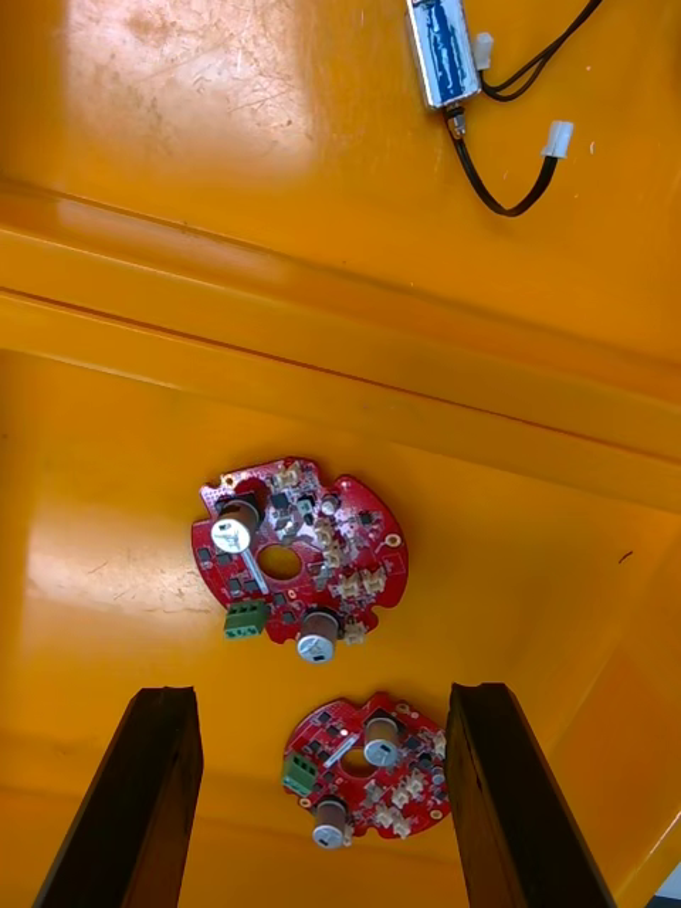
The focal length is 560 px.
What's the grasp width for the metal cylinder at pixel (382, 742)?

roughly 0.015 metres

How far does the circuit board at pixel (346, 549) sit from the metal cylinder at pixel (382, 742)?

0.102 metres

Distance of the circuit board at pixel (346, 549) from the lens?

Around 0.227 metres.

